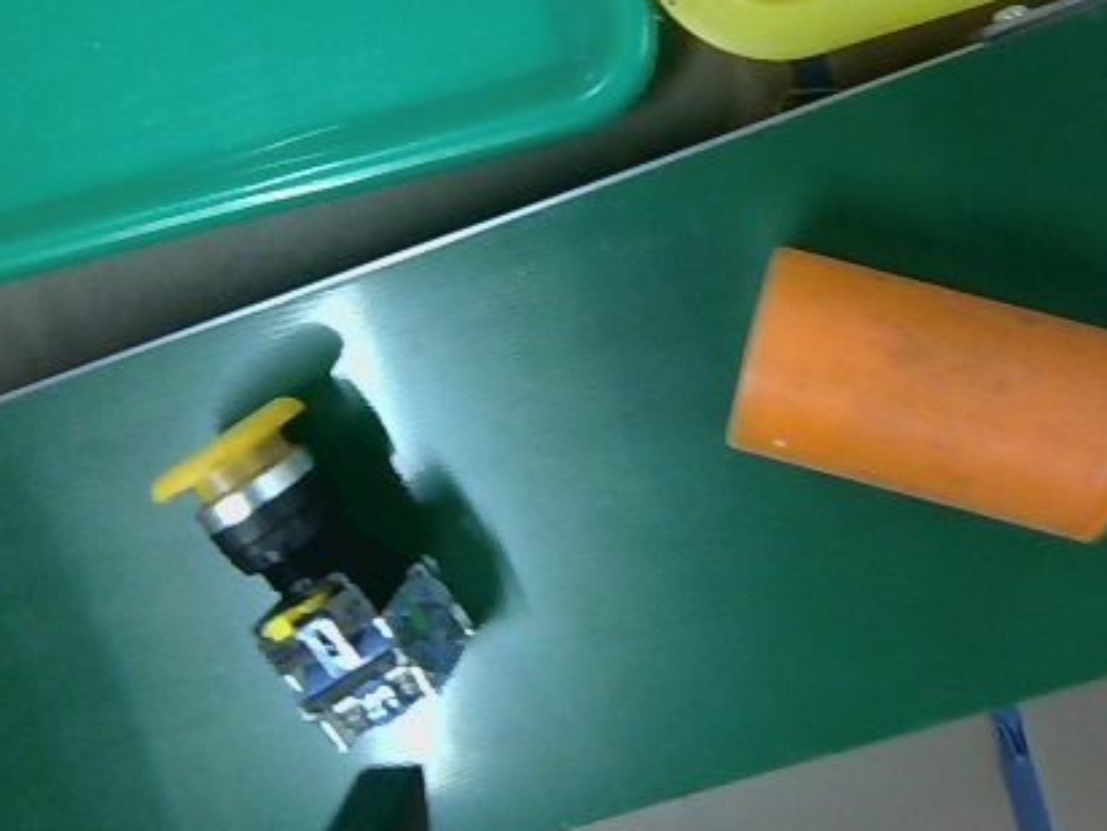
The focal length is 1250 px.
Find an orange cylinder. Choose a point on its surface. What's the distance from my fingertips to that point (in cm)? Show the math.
Where the fingertips would meet: at (801, 786), depth ≈ 16.0 cm
Orange cylinder: at (982, 404), depth ≈ 24.9 cm
Forward = object depth - fingertip depth = 24.9 - 16.0 = 8.9 cm
Right of the fingertips ≈ 4.3 cm
Down from the fingertips ≈ -4.4 cm
Total distance = sqrt(forward^2 + right^2 + down^2) = sqrt(8.9^2 + 4.3^2 + (-4.4)^2) = 10.8 cm
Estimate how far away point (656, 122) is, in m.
0.35
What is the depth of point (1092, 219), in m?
0.28
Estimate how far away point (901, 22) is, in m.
0.32
